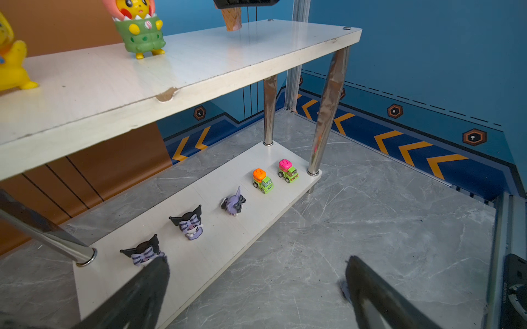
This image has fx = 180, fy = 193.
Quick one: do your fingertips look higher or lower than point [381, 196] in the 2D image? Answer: In the 2D image, the fingertips appear lower than point [381, 196].
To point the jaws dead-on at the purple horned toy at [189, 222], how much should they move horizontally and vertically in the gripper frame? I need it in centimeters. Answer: Shift 11.6 cm to the left and 13.9 cm down.
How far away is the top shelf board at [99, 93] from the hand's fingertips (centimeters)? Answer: Looks like 14.7 cm.
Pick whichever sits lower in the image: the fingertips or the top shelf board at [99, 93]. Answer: The fingertips are lower in the image.
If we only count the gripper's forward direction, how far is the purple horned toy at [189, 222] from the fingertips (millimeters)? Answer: Approximately 173 mm.
